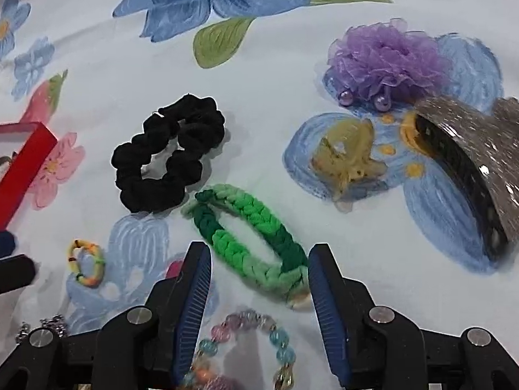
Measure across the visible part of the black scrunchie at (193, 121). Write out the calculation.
Real size ≈ 8.5 cm
Opposite edges: (121, 200), (217, 109)
Apparent size = √((217 - 121)² + (200 - 109)²) = 132 px
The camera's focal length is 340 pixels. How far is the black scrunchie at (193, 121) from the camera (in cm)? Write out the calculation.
Distance from the camera = focal length · real size / apparent size = 340 · 8.5 / 132 = 21.9 cm
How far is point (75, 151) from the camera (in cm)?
27.0
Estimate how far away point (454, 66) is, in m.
0.203
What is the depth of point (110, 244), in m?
0.201
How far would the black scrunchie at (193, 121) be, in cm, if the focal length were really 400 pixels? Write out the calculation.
Distance from the camera = focal length · real size / apparent size = 400 · 8.5 / 132 = 25.8 cm
